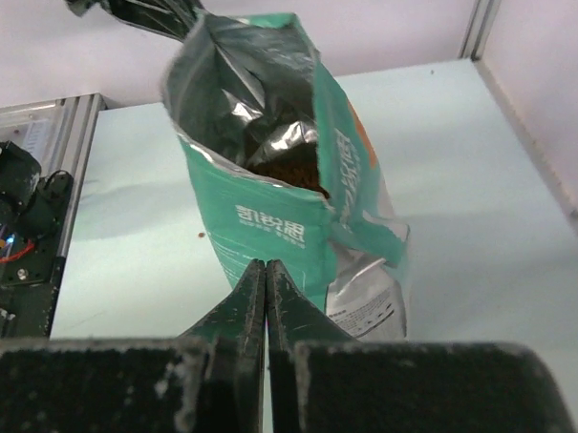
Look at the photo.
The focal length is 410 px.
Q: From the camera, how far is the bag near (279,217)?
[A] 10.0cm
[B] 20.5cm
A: B
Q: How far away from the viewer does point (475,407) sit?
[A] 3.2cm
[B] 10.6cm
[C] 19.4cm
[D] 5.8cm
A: A
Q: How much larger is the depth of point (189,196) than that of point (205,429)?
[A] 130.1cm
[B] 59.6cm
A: B
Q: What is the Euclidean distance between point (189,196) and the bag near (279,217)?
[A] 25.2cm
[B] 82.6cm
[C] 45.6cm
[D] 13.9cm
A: C
